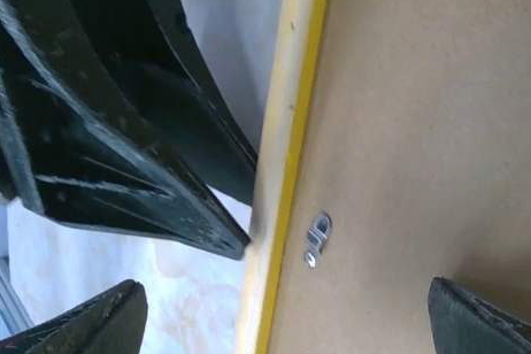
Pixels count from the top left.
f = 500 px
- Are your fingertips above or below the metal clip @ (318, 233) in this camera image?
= below
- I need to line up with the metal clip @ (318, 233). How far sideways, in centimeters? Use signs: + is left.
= -1.1
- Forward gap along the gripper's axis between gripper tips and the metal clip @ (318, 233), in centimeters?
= 3.6
